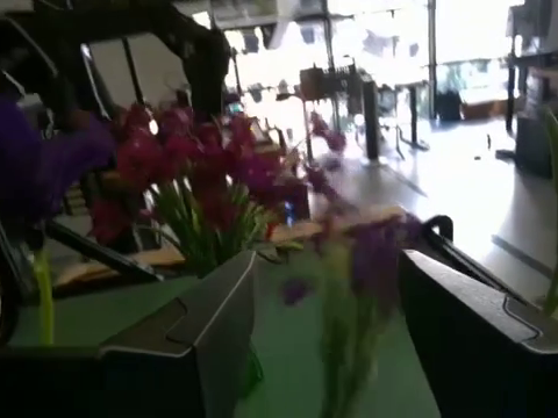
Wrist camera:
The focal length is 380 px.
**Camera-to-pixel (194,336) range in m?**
0.06 meters

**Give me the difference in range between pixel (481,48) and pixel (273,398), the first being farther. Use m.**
3.56 meters

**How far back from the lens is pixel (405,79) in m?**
4.19 meters

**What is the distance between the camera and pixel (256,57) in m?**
4.38 meters

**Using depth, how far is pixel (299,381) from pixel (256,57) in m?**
4.40 meters

